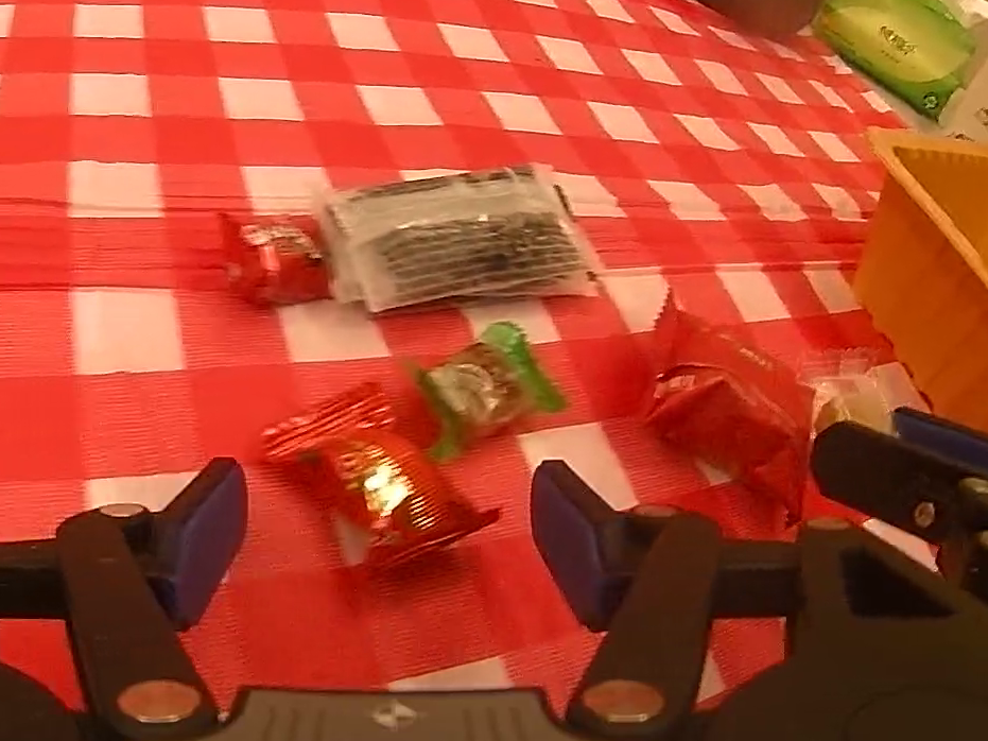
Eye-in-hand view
Seen from the wrist camera, is moving the small red candy at (x=271, y=259) toward the red packet a move to the right or to the left? Format: JSON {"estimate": "right"}
In the photo, does the small red candy at (x=271, y=259) lie right or left of the green-wrapped candy at (x=483, y=392)? Format: JSON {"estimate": "left"}
The shiny red candy at (x=377, y=482) doesn't move. Which way, right or left, does the red packet need to travel in the image to reach it? Format: JSON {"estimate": "left"}
Is the small red candy at (x=271, y=259) skinnier than 5.6 cm? Format: JSON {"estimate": true}
In this photo, which way must the red packet travel vertically to reach the small red candy at (x=271, y=259): up or down? Format: JSON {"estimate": "up"}
To land on the shiny red candy at (x=377, y=482), should the small red candy at (x=271, y=259) move up or down on screen? Format: JSON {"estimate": "down"}
